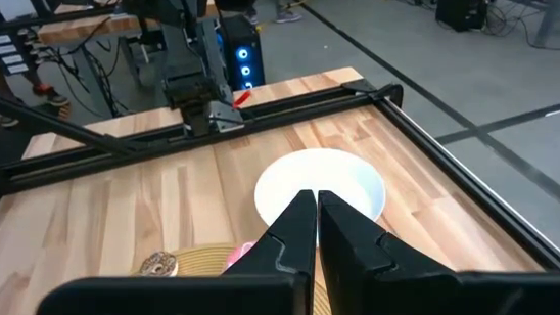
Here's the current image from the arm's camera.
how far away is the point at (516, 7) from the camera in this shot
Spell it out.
Three hundred twenty-one centimetres

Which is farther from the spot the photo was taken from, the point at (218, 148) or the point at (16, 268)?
The point at (218, 148)

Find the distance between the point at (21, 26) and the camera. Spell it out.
One hundred thirty-seven centimetres

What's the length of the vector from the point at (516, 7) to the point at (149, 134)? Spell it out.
Three hundred ninety-four centimetres

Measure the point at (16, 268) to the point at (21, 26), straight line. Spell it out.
One hundred thirty-two centimetres

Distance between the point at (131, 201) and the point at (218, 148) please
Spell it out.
Eighteen centimetres

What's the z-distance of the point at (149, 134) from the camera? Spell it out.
Sixty-six centimetres

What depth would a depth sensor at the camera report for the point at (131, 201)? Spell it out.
Fifty-five centimetres

